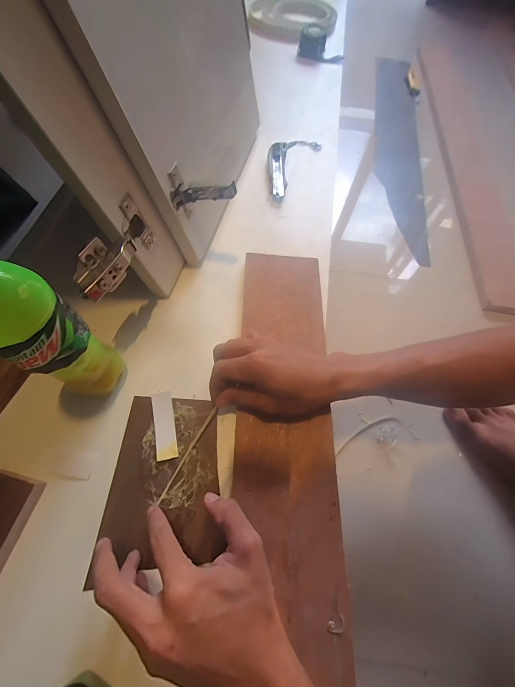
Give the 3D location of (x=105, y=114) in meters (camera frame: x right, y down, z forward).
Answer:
(-0.142, -0.214, 0.259)

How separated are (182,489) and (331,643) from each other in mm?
185

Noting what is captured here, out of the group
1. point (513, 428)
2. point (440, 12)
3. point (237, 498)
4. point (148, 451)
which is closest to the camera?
point (237, 498)

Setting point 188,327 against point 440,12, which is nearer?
point 188,327

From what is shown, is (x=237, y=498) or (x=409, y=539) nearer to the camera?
(x=237, y=498)

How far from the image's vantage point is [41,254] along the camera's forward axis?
1.670ft

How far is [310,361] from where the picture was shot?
290 mm

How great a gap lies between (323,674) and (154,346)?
356mm

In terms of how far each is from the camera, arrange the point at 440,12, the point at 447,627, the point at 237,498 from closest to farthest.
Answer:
1. the point at 237,498
2. the point at 447,627
3. the point at 440,12

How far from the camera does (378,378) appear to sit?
11.15 inches

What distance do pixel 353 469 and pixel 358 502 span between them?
0.149ft

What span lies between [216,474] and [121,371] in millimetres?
166

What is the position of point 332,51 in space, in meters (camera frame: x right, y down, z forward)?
(0.267, -1.033, 0.981)

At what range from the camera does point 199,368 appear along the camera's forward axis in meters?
0.353

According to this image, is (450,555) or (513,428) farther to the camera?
(513,428)

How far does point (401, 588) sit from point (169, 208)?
1.915 ft

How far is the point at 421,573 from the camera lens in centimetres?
38.5

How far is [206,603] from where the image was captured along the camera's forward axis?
19.8 centimetres

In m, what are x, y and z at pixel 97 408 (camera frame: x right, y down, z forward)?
(-0.188, 0.076, 0.327)

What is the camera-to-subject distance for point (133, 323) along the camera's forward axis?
0.379 m

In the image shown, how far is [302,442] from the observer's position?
30.7 cm

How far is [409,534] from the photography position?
0.402 metres

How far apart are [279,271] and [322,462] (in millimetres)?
255
